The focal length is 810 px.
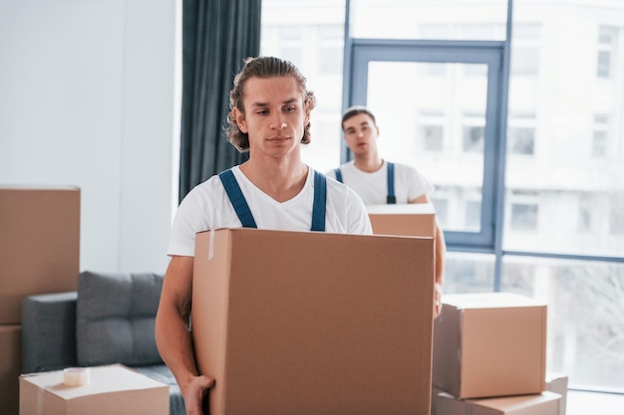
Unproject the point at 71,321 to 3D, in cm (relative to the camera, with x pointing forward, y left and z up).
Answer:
(343, 102, -49)

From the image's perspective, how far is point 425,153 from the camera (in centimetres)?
486

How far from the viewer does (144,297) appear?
3.63 metres

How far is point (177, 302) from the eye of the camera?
147cm

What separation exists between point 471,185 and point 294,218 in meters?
3.52

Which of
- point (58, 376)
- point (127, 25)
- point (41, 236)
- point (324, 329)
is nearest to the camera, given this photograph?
point (324, 329)

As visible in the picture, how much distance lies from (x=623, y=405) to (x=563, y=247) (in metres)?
0.94

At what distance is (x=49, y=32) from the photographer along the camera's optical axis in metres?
4.15

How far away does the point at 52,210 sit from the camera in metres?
3.35

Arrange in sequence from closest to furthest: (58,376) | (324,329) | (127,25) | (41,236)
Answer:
(324,329), (58,376), (41,236), (127,25)

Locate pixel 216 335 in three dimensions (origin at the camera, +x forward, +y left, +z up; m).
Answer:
(1.24, 0.15, -0.20)

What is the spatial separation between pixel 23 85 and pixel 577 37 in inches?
121

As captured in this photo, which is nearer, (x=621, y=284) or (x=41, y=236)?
(x=41, y=236)

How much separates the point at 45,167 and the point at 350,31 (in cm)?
195

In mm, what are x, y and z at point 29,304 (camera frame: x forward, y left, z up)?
(3240, 1136, -389)

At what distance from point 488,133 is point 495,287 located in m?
0.92

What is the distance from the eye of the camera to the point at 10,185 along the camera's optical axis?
334 cm

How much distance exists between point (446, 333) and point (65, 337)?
1.62 meters

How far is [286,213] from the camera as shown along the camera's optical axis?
1.47 m

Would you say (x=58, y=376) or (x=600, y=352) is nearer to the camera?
(x=58, y=376)

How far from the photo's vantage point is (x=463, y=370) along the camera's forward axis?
2775 millimetres

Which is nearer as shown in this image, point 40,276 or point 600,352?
point 40,276

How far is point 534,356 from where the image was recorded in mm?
2895
